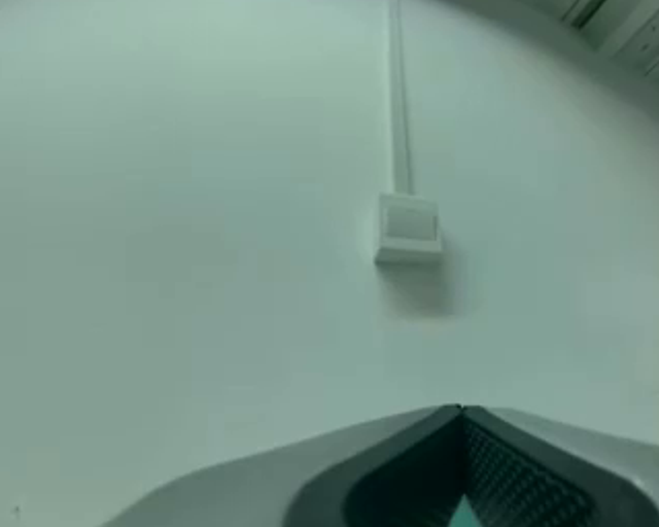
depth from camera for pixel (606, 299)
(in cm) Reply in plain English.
Pixel (606, 299) sits 41.7cm from the camera.
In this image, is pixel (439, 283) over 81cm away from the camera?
Nope.
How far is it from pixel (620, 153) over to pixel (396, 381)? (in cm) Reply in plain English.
The actual distance between pixel (620, 153) and pixel (396, 381) is close to 91.8cm.
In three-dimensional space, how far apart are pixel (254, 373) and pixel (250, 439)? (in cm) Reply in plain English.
The direct distance between pixel (254, 373) and pixel (250, 439) works out to 7.0cm.
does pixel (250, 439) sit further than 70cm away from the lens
Nope.
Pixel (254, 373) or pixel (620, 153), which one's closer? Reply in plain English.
Weighing pixel (620, 153) against pixel (254, 373) for camera distance, the nearer is pixel (254, 373).
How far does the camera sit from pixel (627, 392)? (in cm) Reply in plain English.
By my estimate, pixel (627, 392) is 35.4cm from the camera.
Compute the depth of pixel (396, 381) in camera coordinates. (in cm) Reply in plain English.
Seen from the camera, pixel (396, 381) lies at a depth of 35.8cm.
